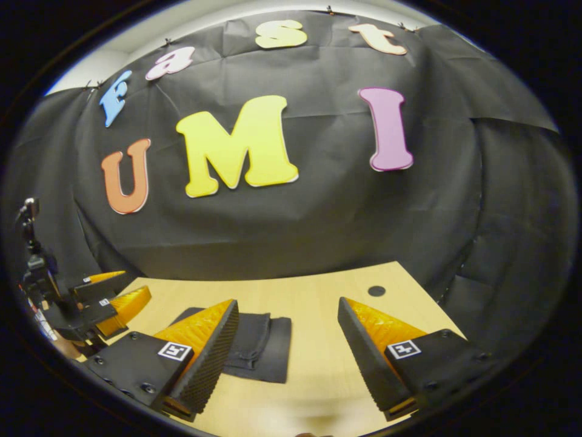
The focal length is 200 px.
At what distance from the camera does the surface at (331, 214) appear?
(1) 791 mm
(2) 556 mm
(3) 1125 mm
2
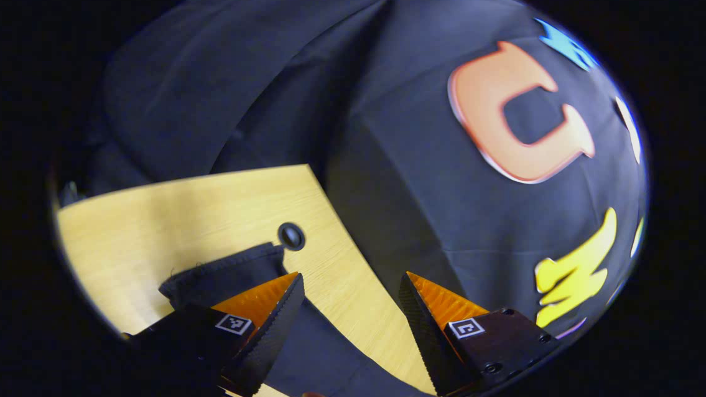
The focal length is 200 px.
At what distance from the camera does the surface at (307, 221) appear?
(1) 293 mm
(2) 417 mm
2
